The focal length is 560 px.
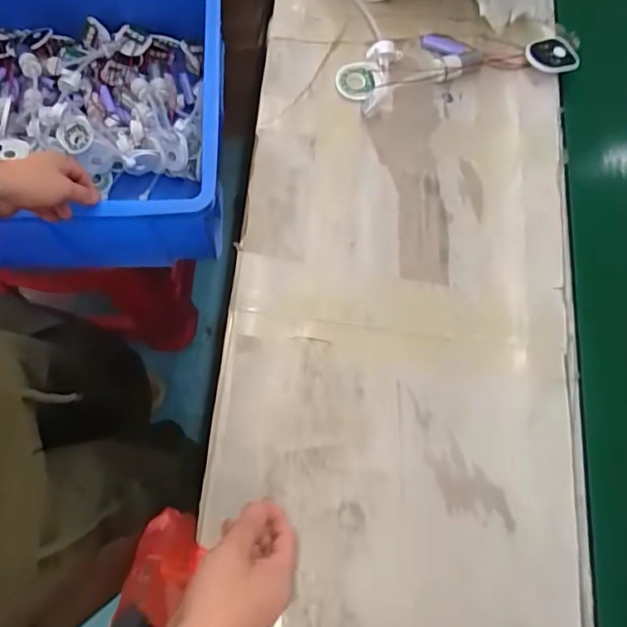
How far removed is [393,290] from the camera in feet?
1.972

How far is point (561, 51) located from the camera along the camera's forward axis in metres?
0.640

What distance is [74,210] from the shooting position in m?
0.559

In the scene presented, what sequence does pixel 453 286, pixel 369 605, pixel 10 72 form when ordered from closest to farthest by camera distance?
pixel 369 605
pixel 453 286
pixel 10 72

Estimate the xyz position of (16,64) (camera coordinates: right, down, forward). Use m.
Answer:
(-0.444, -0.371, 0.743)

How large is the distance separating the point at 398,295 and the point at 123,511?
363 millimetres

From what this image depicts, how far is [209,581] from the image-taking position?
383mm

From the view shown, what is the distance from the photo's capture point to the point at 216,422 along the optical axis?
21.96 inches

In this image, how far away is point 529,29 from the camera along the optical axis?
0.655 m

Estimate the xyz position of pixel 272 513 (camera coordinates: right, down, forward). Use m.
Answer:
(-0.033, 0.142, 0.448)

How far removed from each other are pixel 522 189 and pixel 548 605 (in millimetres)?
393

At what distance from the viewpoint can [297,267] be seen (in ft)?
1.925

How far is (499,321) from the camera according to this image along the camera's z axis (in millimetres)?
600

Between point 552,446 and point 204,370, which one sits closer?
point 552,446

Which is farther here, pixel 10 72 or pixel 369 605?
pixel 10 72

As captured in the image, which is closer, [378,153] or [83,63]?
[378,153]

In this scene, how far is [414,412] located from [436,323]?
90 mm

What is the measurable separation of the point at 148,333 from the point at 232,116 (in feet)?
1.632

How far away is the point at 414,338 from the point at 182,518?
356 millimetres

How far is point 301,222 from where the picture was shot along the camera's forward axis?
59.6 cm

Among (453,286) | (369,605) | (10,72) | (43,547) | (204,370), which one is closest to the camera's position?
(43,547)

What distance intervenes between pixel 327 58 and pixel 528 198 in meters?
0.279

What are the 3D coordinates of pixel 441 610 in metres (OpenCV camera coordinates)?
(0.107, 0.248, 0.556)
